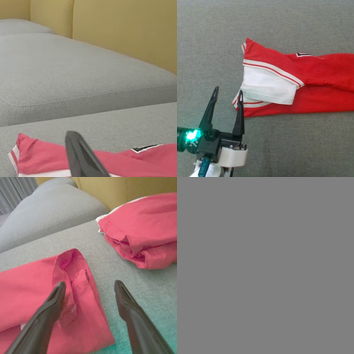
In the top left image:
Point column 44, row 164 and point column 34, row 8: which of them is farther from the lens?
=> point column 34, row 8
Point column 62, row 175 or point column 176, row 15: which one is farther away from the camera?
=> point column 176, row 15
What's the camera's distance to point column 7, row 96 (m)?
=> 0.596
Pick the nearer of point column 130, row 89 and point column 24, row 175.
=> point column 24, row 175
